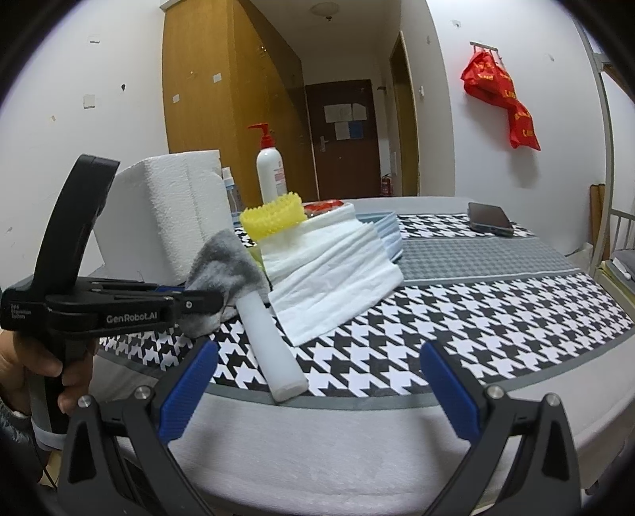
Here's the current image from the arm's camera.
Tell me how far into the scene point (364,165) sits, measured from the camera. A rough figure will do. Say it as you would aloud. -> one hundred forty-one inches
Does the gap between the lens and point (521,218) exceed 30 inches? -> yes
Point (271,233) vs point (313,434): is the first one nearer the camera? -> no
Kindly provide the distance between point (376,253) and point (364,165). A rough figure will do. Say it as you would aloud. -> one hundred forty-nine inches
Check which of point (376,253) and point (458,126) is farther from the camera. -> point (458,126)
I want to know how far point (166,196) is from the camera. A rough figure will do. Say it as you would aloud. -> nine inches
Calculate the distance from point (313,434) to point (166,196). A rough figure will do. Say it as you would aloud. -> eleven inches
